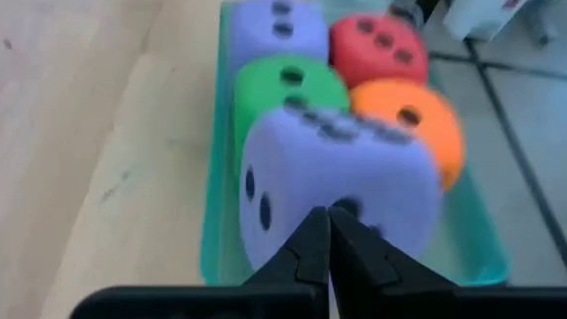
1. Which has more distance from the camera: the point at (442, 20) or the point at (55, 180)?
point at (442, 20)
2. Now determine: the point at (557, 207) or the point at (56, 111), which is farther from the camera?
point at (557, 207)
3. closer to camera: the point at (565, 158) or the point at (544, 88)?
point at (565, 158)
